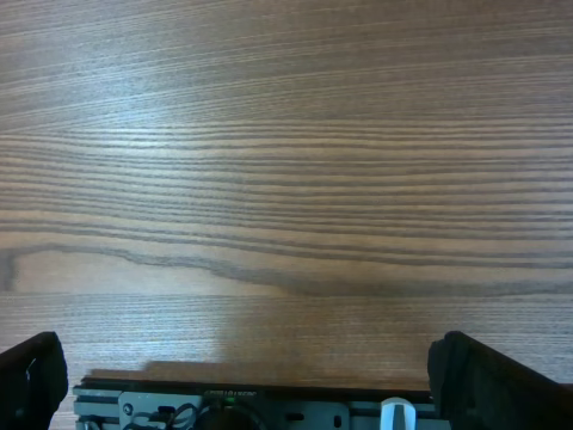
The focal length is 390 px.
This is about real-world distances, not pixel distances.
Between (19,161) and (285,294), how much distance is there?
0.273 meters

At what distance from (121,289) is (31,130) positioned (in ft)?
0.547

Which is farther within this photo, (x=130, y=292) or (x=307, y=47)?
(x=130, y=292)

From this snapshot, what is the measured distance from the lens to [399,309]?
33.1 centimetres

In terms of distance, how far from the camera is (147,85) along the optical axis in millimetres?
325

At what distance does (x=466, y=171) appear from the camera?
0.318 metres

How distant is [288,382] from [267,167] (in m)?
0.189

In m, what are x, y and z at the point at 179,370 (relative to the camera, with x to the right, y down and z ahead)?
(-0.098, 0.143, 0.348)

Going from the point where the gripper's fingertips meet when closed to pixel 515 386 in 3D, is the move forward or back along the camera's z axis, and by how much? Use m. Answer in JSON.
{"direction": "back", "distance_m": 0.023}

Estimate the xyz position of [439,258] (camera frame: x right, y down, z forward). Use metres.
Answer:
(0.124, 0.036, 0.326)

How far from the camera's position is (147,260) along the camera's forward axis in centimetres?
34.0

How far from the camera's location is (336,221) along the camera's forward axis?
0.327 meters

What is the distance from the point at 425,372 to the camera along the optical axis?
0.335 m

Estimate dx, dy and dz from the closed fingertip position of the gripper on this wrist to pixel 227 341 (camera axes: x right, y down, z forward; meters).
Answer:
(-0.044, 0.078, 0.248)

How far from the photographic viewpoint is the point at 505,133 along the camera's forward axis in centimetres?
31.4

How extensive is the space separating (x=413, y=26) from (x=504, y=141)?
0.374 ft

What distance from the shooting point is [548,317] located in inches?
12.80

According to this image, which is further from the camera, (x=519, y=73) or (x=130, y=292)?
(x=130, y=292)

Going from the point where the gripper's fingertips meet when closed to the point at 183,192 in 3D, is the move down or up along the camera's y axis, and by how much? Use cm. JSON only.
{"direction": "up", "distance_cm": 5.3}

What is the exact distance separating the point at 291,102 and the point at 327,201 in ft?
0.284

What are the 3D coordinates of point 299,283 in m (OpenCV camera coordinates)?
(0.010, 0.059, 0.334)

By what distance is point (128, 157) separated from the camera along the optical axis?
33.2cm

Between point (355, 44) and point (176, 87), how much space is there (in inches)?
5.96

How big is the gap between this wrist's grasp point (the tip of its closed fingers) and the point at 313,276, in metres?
0.241
